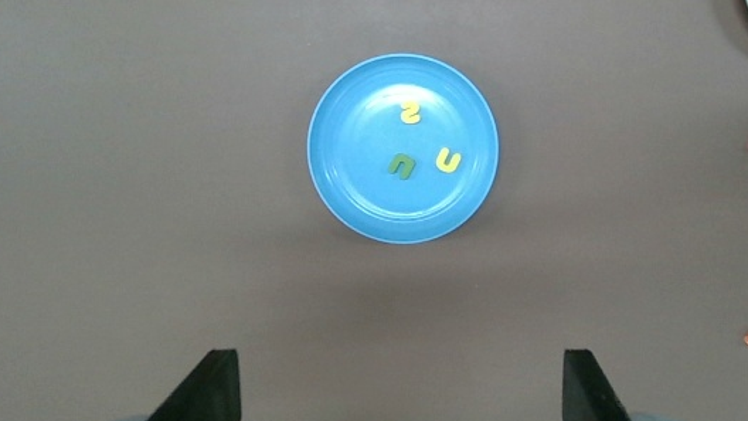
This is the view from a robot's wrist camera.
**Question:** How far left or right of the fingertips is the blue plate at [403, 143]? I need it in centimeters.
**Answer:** left: 2.8 centimeters

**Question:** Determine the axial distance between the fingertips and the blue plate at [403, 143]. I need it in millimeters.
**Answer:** 428 millimeters

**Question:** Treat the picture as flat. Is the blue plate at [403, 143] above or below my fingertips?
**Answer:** above

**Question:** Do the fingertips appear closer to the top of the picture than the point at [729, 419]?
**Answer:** yes

